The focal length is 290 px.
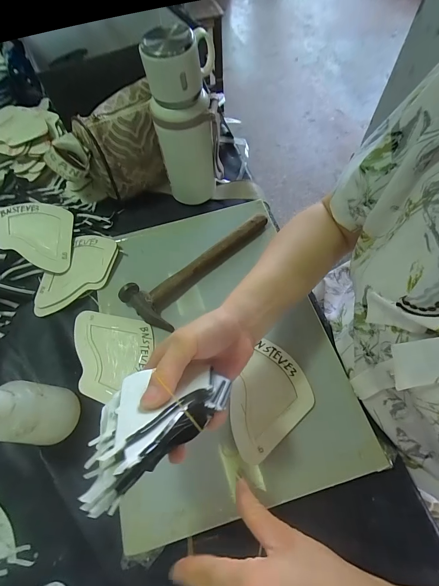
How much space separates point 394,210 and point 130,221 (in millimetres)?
406

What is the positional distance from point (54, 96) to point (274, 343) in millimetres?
702

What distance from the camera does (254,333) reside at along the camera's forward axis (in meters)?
0.27

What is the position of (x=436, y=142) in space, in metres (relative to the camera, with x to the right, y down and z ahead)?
(0.148, -0.102, 0.198)

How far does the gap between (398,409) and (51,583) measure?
1.300 feet

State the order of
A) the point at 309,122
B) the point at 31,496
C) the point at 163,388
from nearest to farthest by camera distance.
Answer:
the point at 163,388 → the point at 31,496 → the point at 309,122

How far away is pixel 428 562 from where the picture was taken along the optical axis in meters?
0.29

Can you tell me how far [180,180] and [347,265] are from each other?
1.010 ft

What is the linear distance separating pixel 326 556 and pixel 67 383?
0.34 metres

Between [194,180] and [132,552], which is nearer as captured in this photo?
[132,552]

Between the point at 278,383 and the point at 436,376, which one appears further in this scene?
the point at 278,383

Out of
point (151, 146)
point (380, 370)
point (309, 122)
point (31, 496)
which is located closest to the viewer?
point (380, 370)

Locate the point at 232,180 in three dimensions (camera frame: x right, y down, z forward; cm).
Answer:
(2.4, -21.2, 54.8)

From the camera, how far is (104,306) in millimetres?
434

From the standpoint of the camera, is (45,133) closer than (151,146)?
No

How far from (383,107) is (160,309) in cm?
137.2

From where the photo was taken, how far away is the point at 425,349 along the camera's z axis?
0.694 feet

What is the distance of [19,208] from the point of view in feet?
1.53

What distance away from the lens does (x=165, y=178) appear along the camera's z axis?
1.729ft

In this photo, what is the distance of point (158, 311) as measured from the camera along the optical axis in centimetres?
40.1

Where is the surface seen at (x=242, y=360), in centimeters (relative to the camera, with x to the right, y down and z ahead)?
(2.1, 6.1, 26.3)

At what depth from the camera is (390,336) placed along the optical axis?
249mm

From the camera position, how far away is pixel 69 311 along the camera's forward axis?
17.22 inches
